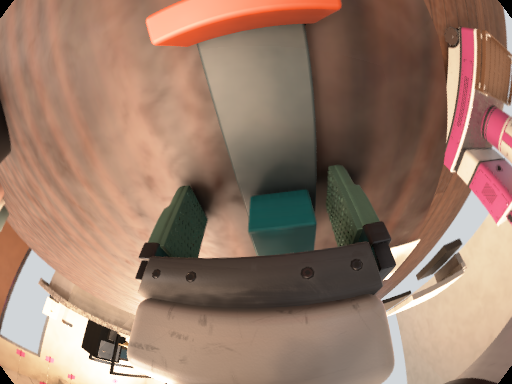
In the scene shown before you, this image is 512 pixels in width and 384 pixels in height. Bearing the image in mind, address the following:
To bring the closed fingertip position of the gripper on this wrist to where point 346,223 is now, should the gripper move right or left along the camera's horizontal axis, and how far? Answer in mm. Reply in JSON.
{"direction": "right", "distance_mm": 43}

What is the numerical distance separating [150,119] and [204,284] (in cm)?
9.6

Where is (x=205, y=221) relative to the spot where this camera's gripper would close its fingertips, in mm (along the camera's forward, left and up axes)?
(13, 44, -21)

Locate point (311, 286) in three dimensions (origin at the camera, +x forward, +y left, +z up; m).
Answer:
(0.053, -0.018, -0.031)

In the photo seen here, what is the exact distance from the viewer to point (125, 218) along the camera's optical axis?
0.158 metres

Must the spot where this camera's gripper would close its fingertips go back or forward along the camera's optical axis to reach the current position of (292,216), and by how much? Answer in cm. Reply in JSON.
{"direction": "back", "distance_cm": 3.1}

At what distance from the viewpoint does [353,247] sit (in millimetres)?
60

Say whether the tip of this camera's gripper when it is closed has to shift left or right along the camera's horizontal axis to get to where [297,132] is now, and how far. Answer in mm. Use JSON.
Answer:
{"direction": "right", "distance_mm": 18}

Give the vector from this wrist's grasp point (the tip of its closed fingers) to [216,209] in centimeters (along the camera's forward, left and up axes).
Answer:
(1.1, 3.4, -1.1)

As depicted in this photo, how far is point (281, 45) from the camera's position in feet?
0.209

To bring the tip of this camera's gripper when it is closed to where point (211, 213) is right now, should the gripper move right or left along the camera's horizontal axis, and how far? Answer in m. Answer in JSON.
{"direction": "left", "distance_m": 0.039}

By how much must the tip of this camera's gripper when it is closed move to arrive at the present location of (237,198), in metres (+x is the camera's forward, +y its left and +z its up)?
(0.003, 0.017, -0.002)

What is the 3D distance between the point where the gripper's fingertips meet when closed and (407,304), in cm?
23.4

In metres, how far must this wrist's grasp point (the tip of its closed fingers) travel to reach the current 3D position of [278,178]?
0.025

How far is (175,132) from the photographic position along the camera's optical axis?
101 mm

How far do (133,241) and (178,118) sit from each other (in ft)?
0.565

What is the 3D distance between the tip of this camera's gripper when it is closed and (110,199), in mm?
144

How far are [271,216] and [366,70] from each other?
0.323ft

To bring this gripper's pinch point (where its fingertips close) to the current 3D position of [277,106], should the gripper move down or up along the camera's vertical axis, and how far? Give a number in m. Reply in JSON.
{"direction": "up", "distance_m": 0.044}

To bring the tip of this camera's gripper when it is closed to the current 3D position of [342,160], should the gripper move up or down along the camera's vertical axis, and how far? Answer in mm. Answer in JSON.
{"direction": "up", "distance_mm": 23}
